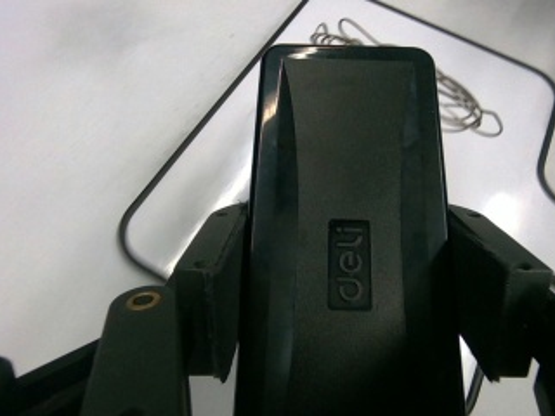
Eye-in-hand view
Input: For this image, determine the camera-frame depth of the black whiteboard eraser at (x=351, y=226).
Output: Approximately 8.1 cm.
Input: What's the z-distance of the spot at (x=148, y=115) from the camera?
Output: Approximately 19.8 cm.
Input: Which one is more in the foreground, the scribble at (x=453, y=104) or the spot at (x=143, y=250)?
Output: The spot at (x=143, y=250).
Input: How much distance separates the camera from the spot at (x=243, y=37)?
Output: Approximately 22.2 cm.
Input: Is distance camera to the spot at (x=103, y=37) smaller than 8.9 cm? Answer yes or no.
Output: No.
